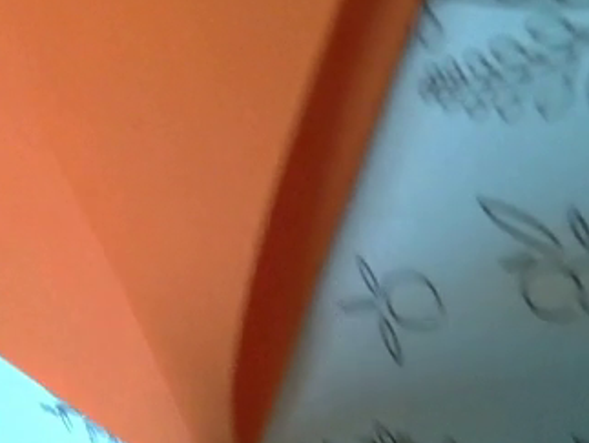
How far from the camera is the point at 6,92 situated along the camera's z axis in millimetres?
88

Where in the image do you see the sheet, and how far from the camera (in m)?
(112, 99), 0.081 m

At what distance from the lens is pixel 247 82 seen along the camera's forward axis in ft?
0.240

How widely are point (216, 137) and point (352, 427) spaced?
1.39 inches

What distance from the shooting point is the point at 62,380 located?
0.097 meters

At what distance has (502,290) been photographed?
0.228 ft

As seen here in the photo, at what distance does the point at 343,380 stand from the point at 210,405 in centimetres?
1.7

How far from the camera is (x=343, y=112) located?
7.0 cm

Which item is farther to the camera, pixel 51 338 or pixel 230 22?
pixel 51 338

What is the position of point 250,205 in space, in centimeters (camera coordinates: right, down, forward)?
(-0.5, -0.2, 7.6)

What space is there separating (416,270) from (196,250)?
25 mm

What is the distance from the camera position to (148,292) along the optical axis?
85 mm

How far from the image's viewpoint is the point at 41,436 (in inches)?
4.05

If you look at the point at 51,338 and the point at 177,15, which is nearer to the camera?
the point at 177,15

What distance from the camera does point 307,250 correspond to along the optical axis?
0.076 meters

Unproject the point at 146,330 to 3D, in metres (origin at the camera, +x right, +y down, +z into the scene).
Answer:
(-0.018, 0.014, 0.087)

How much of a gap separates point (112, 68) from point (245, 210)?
23mm
